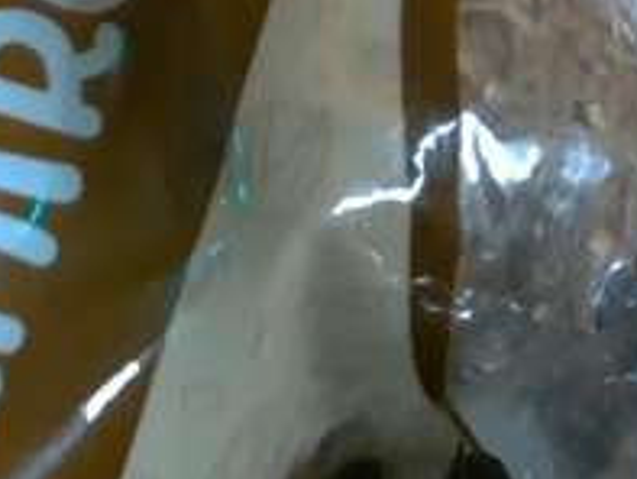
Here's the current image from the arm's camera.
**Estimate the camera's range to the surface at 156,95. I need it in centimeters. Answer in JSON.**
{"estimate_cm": 8.7}

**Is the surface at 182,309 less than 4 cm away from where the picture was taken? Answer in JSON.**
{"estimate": false}

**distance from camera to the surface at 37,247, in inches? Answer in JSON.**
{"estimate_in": 3.4}

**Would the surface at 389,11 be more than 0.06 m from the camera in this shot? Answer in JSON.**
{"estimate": true}

